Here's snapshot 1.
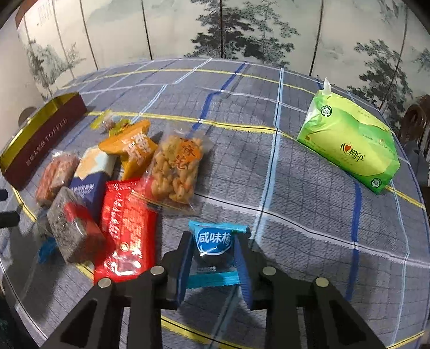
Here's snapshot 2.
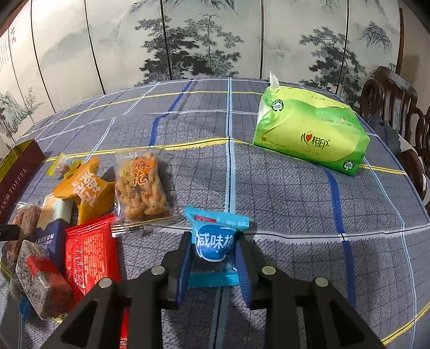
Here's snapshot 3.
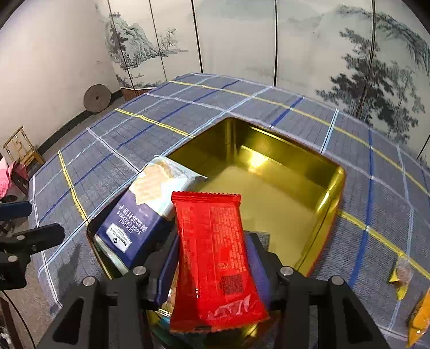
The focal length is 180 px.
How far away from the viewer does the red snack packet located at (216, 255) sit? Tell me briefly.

Approximately 9.8 centimetres.

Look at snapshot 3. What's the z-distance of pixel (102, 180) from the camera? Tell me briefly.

Depth: 24.8 centimetres.

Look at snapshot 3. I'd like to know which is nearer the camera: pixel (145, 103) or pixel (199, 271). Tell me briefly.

Pixel (199, 271).

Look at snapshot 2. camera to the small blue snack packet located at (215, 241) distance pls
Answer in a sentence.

The small blue snack packet located at (215, 241) sits about 9.8 centimetres away.

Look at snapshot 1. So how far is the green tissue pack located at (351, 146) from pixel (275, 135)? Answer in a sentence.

The distance is about 9.1 centimetres.

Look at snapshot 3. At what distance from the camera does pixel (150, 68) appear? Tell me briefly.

Around 135.8 centimetres.

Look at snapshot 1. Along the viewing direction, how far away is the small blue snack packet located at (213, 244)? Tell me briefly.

Around 10.5 centimetres.

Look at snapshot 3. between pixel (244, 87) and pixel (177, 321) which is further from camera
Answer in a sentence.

Pixel (244, 87) lies farther out.

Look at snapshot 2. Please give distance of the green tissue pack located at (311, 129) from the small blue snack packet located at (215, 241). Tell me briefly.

Approximately 14.5 centimetres.

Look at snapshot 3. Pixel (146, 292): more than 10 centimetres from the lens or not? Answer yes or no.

No.

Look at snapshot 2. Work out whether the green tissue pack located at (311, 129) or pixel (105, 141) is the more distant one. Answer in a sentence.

I think pixel (105, 141).

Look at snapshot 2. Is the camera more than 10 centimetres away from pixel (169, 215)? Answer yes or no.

Yes.

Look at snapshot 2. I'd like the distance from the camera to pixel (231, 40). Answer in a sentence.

Pixel (231, 40) sits about 72.1 centimetres away.

